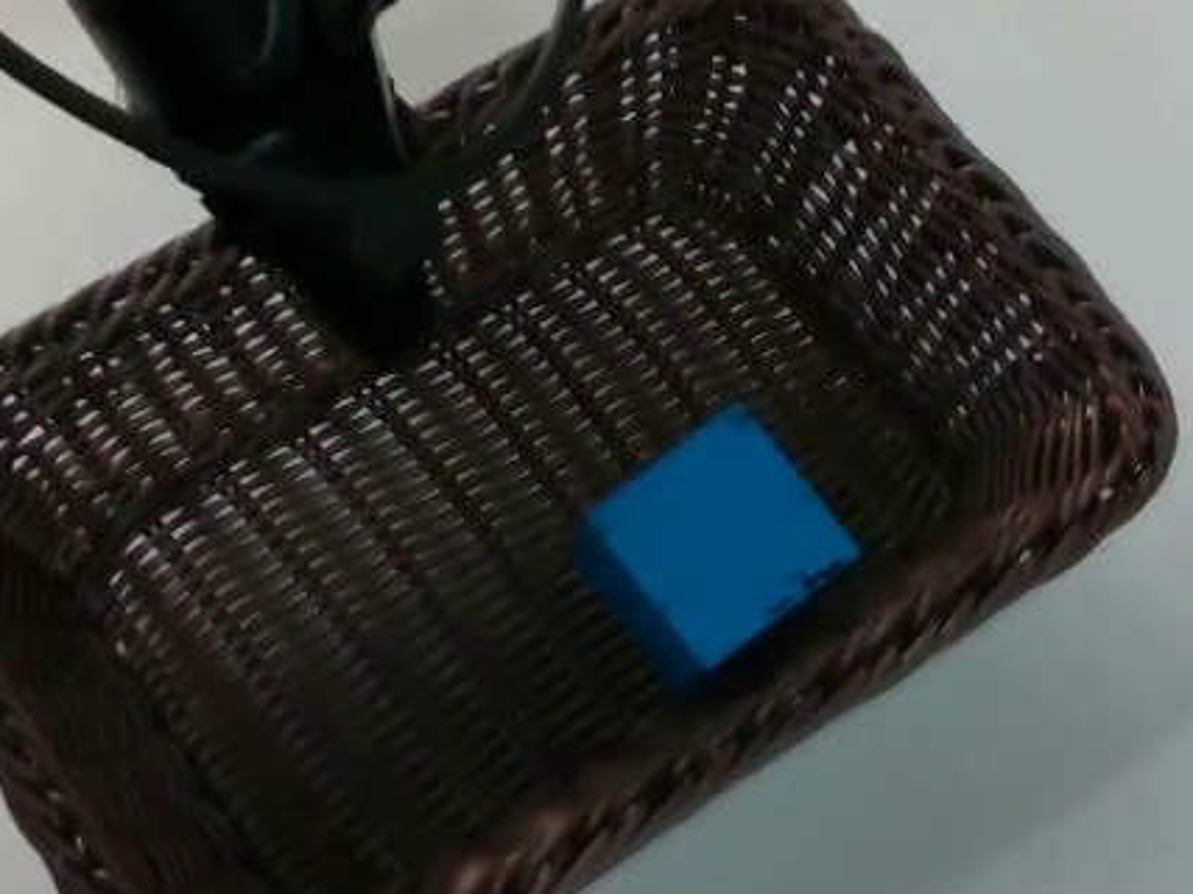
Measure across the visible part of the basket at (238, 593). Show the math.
Real size ≈ 29.9 cm
Edges: (5, 800), (981, 158)
Size in pixels = √((981 − 5)² + (800 − 158)²) = 1168 px
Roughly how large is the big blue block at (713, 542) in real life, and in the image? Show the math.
Real size ≈ 6.3 cm
Edges: (617, 618), (800, 476)
Size in pixels = √((800 − 617)² + (618 − 476)²) = 232 px
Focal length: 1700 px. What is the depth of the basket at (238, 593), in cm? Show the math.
Distance from the camera = focal length × real size ÷ size in pixels = 1700 × 29.9 ÷ 1168 = 43.5 cm
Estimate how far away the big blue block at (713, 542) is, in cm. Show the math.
Distance from the camera = focal length × real size ÷ size in pixels = 1700 × 6.3 ÷ 232 = 46.2 cm
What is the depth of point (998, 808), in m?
0.46
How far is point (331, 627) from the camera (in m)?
0.48
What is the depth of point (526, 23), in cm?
58.5
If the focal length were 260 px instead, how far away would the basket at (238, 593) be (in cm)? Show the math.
Distance from the camera = focal length × real size ÷ size in pixels = 260 × 29.9 ÷ 1168 = 6.7 cm
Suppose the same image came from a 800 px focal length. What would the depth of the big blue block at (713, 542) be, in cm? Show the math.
Distance from the camera = focal length × real size ÷ size in pixels = 800 × 6.3 ÷ 232 = 21.7 cm
